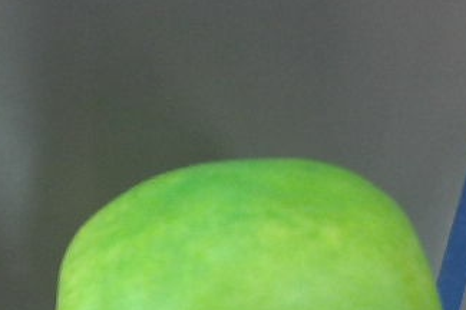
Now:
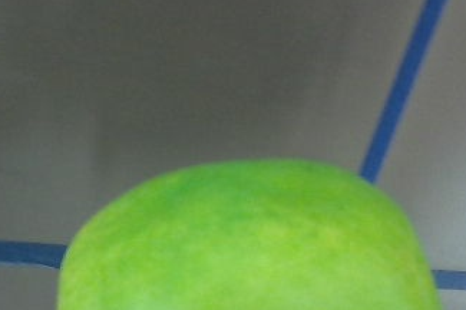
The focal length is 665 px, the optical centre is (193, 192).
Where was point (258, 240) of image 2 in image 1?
moved
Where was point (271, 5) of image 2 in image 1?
out of view
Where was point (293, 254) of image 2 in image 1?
moved
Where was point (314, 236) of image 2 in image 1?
moved
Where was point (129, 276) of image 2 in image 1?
moved
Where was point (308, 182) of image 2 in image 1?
moved
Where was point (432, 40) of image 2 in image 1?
out of view
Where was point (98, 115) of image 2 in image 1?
out of view
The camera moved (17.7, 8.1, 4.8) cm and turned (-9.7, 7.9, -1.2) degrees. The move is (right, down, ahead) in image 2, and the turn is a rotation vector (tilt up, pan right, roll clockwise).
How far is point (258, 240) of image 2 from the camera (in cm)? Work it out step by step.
Match in image 1: it moved, so can't triangulate
Estimated depth ≈ 10.9 cm
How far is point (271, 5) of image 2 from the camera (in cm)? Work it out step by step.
Match in image 1: out of view, so can't triangulate
Estimated depth ≈ 22.9 cm
